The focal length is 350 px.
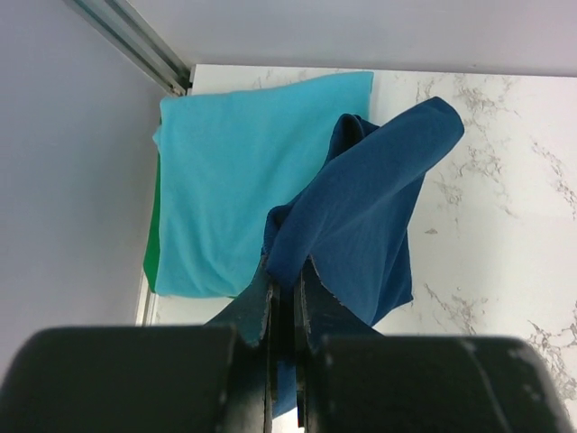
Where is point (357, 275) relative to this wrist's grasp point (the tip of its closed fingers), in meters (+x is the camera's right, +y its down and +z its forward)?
(0.039, 0.015, 0.055)

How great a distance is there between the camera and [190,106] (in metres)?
0.374

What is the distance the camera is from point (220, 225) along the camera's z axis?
352mm

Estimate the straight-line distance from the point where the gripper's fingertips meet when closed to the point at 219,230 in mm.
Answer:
215

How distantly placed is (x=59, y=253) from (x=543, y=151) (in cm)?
48.3

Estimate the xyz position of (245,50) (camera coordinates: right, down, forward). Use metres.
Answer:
(-0.054, -0.189, 0.398)

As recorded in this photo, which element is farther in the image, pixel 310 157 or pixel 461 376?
pixel 310 157

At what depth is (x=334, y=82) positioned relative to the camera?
336 mm

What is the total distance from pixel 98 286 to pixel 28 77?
21.6 centimetres

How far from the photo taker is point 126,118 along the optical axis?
0.400m

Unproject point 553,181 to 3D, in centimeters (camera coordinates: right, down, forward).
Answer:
(25.6, -3.6, 34.4)

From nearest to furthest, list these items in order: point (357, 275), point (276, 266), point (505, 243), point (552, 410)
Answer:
point (552, 410) < point (276, 266) < point (357, 275) < point (505, 243)

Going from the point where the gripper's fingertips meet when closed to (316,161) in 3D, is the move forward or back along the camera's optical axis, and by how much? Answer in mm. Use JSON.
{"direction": "forward", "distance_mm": 193}

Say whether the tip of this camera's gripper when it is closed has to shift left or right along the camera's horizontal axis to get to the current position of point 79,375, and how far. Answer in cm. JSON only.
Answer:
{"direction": "left", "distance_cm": 1.7}

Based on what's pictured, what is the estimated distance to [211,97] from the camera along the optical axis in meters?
0.373

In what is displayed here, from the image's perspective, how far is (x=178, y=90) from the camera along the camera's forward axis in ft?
1.485

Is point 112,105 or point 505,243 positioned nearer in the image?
point 505,243

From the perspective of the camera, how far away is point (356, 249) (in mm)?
197

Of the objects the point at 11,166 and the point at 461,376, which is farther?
the point at 11,166

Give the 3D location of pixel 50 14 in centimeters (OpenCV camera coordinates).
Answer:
(-20.5, -17.1, 29.4)

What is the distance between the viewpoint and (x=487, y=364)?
0.031 metres

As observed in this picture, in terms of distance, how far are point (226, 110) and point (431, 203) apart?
233 millimetres

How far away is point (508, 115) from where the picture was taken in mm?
359

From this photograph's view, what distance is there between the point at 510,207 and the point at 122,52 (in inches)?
17.21

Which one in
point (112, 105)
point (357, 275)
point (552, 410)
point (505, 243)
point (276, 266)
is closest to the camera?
point (552, 410)

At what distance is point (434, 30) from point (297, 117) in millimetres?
149

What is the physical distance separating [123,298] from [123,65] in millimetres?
267
